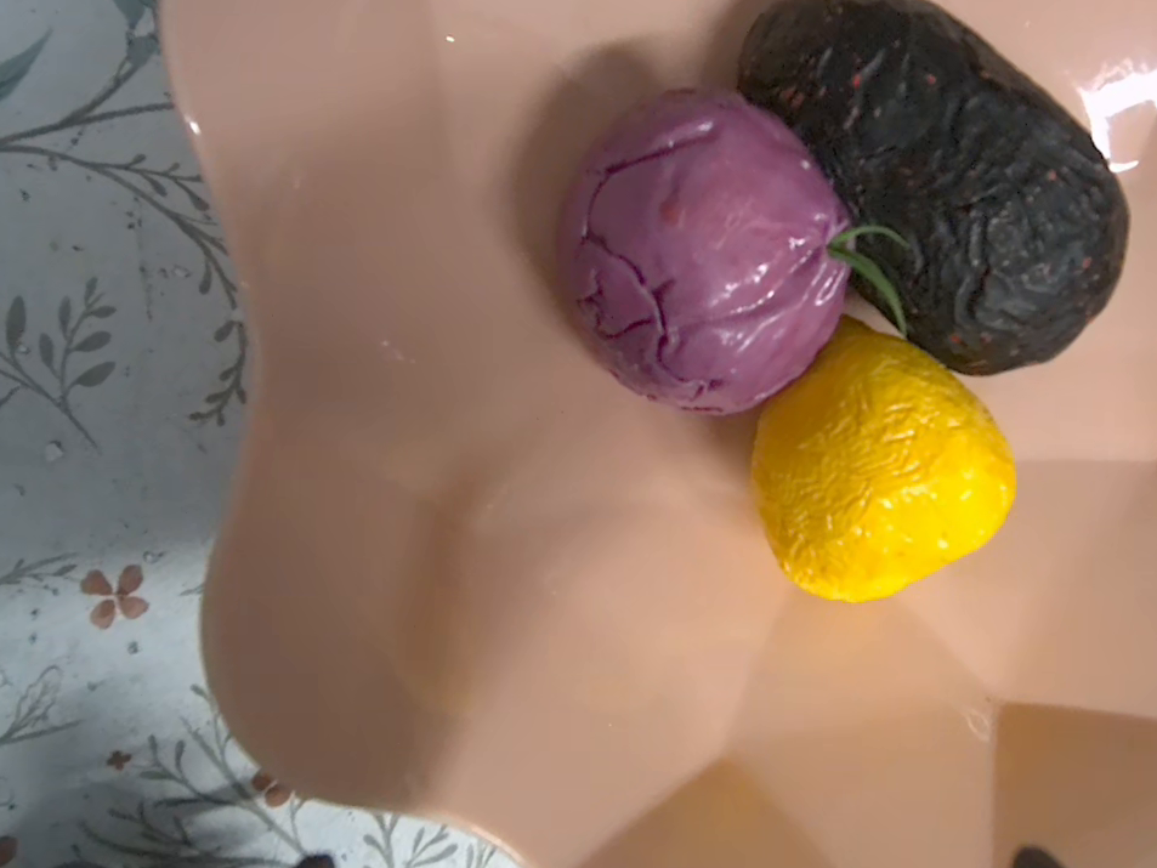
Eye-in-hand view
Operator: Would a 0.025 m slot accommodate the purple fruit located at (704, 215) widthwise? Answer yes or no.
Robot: no
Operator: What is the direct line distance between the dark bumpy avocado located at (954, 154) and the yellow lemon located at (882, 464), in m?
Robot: 0.056
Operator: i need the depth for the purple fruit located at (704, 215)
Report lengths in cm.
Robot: 14.0
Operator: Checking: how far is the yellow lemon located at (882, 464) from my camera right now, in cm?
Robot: 15.3
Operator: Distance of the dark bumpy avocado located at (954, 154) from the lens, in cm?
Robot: 15.3
